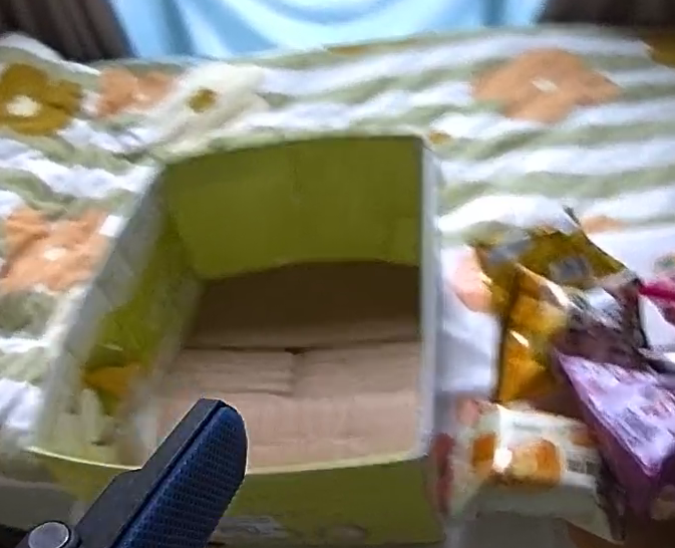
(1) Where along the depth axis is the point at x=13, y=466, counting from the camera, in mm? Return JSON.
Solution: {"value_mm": 758}
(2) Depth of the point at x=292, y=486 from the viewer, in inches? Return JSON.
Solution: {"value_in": 12.8}
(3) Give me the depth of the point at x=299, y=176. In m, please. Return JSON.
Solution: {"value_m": 0.571}
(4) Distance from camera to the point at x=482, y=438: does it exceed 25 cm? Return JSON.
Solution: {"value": true}
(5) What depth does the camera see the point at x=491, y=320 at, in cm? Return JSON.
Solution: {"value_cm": 52.5}
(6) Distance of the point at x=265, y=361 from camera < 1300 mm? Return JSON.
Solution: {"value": true}
